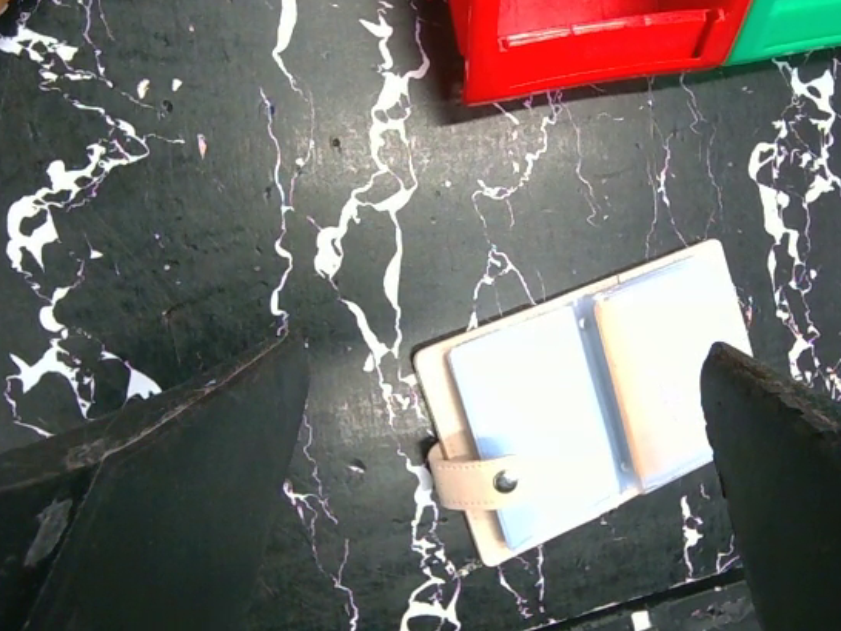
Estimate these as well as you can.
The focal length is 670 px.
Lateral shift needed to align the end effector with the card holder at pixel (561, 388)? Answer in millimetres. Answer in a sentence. To line the gripper up with the card holder at pixel (561, 388), it needs to move 25 mm to the right.
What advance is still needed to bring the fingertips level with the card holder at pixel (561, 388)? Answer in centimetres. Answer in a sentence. Along the tool axis, the card holder at pixel (561, 388) sits beyond the tool tip by 6.8 cm.
